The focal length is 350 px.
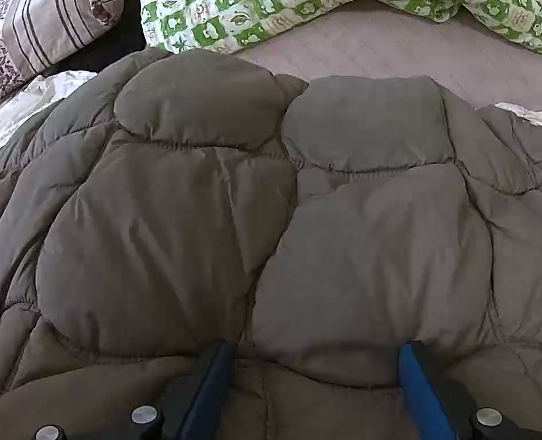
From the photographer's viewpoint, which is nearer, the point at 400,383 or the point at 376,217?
the point at 400,383

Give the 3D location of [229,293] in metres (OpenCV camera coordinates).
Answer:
(-0.015, 0.026, 0.125)

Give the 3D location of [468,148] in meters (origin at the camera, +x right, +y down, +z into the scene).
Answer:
(0.099, -0.039, 0.157)

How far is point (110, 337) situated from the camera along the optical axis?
10.5 cm

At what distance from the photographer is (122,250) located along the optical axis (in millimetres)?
116

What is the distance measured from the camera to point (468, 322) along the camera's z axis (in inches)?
4.10

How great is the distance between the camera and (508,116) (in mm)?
192

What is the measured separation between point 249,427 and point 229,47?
0.495 meters

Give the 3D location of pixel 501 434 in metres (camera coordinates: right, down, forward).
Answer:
(0.050, 0.047, 0.054)

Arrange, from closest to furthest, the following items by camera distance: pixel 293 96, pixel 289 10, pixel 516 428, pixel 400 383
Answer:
pixel 516 428
pixel 400 383
pixel 293 96
pixel 289 10

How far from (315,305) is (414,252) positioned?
41 mm

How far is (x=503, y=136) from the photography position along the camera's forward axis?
175 millimetres

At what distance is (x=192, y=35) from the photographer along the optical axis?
457 mm

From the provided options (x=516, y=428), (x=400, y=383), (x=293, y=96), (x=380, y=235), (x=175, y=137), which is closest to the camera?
(x=516, y=428)

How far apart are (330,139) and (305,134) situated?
0.044 ft

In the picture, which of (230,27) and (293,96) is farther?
(230,27)

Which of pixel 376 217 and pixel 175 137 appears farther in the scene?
pixel 175 137

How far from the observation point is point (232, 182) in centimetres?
14.3

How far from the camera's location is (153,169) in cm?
13.8

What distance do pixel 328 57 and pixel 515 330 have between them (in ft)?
1.515

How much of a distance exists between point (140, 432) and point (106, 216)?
8.1 centimetres

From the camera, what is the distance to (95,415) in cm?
8.4

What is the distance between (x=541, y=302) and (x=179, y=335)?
136 mm
